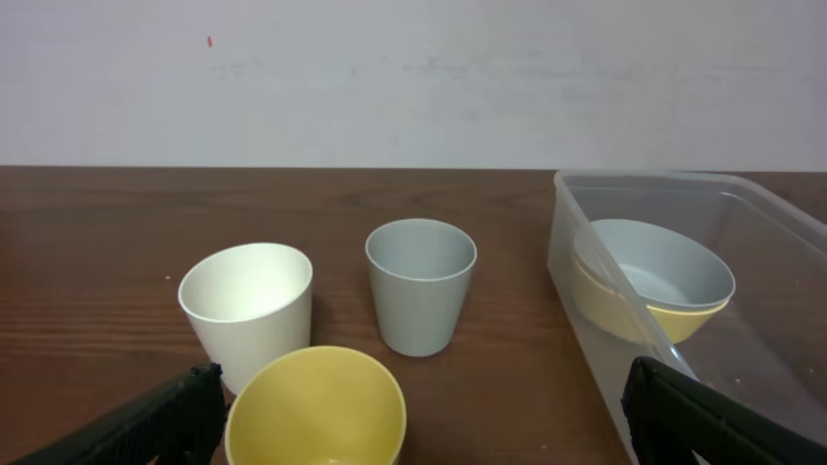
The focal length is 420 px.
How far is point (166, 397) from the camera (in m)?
0.07
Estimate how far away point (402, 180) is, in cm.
57.6
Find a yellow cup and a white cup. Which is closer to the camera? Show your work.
Yellow cup: at (317, 412), depth ≈ 22.6 cm
White cup: at (246, 289), depth ≈ 29.2 cm
Depths: 22.6 < 29.2
Closer to the camera: yellow cup
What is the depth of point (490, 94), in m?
0.55
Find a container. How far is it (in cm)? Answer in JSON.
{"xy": [753, 354], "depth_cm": 32.8}
